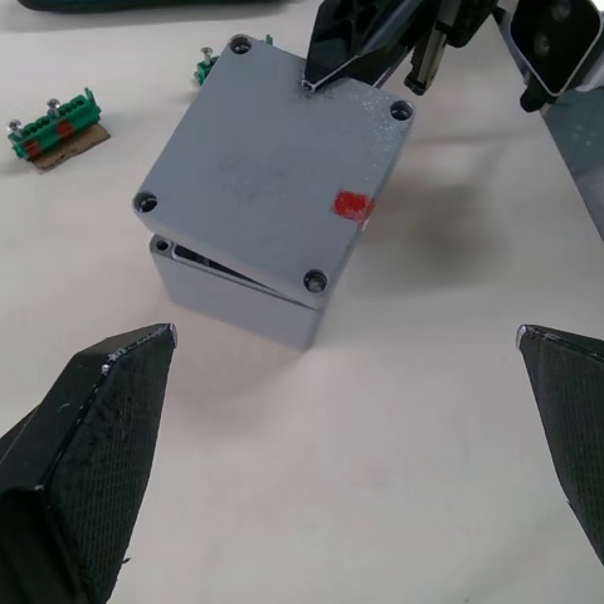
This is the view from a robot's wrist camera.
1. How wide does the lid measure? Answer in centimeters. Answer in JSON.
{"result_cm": 7}
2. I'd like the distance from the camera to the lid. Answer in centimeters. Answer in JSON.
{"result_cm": 17}
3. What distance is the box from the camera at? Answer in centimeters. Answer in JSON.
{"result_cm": 19}
